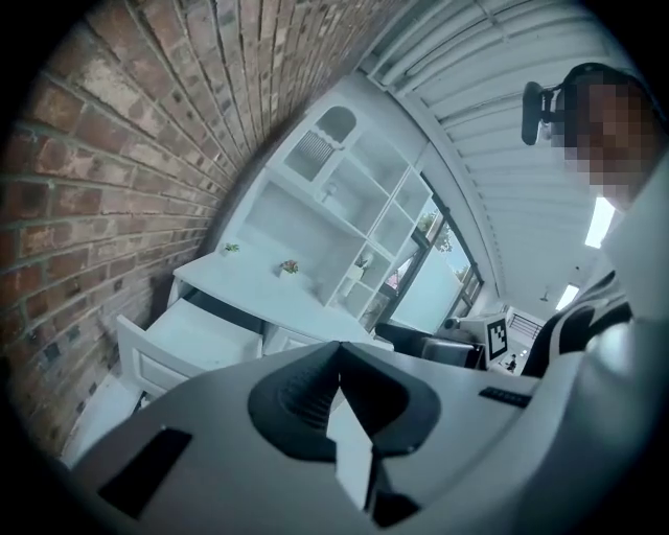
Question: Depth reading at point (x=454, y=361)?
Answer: Looks like 14.2 cm.

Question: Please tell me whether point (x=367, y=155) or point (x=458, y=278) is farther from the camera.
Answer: The more distant is point (x=458, y=278).

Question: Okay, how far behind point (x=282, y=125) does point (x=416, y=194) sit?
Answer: Point (x=416, y=194) is farther by 39.0 cm.

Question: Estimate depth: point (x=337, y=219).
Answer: I'd say 93.7 cm.

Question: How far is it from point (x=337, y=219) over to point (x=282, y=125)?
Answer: 71.7 cm

